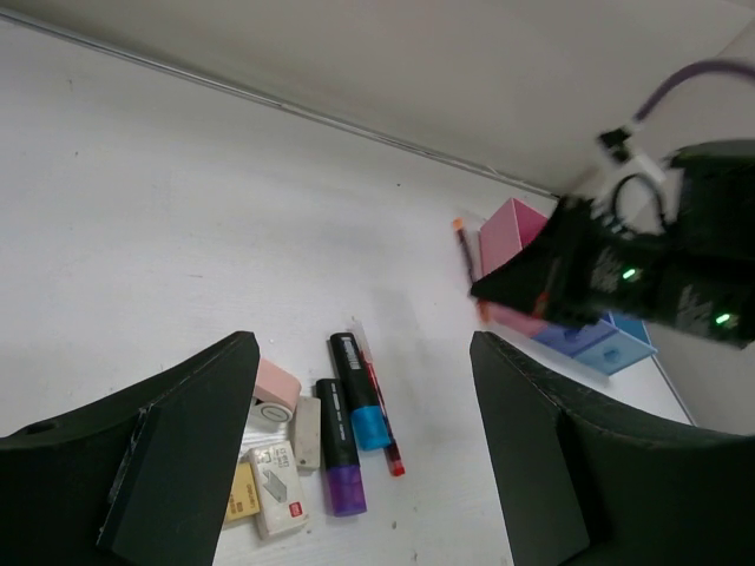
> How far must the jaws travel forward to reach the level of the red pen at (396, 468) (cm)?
Measured along the approach axis, the fingertips are short of the red pen at (396, 468) by 3.9 cm.
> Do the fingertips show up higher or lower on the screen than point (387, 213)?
In the image, the fingertips appear lower than point (387, 213).
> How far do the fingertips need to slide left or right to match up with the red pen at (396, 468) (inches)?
The sideways correction needed to align the end effector with the red pen at (396, 468) is 0.7 in to the right.
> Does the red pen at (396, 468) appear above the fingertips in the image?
No.
